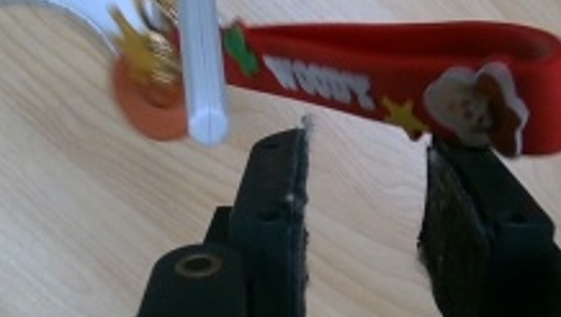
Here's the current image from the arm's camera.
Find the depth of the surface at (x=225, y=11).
Around 31.5 cm.

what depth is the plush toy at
I can't spot any plush toy.

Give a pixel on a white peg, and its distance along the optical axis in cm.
(x=202, y=45), 10.4 cm

